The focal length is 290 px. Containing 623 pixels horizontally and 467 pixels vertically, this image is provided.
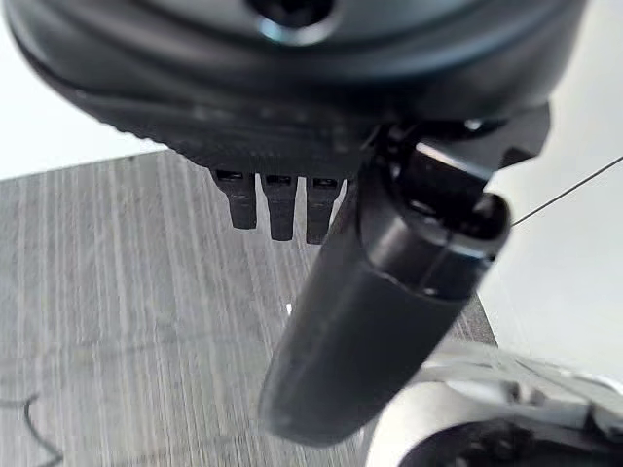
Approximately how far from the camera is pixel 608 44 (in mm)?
305

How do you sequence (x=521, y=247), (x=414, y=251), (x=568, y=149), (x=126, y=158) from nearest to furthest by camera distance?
(x=414, y=251), (x=568, y=149), (x=521, y=247), (x=126, y=158)

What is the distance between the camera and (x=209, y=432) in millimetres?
578

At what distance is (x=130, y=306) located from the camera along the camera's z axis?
0.647 m

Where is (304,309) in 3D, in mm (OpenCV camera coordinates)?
(-5, 15, 70)

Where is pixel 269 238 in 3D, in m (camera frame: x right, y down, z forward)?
(-0.129, -0.015, 0.701)

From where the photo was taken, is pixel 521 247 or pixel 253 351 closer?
pixel 521 247

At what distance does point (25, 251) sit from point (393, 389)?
0.922 metres

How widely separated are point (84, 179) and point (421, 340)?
3.023 feet

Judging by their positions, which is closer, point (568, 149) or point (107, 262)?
point (568, 149)

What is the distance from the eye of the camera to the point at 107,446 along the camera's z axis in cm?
56.6

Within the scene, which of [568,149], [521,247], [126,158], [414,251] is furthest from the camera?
[126,158]

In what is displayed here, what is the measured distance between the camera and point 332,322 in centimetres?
6.2

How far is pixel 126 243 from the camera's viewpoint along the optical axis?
68.7 cm

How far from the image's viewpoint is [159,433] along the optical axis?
1.889 ft

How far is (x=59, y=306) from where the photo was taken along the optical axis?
0.642m

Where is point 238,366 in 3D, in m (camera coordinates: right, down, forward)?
(-0.178, 0.252, 0.617)

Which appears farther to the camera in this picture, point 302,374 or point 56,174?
point 56,174

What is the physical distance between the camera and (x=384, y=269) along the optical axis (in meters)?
0.052

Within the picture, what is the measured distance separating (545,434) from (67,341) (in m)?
0.821

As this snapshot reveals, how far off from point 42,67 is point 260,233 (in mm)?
664

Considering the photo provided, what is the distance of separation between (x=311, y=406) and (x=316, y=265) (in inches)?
1.52

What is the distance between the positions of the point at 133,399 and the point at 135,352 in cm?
8.9
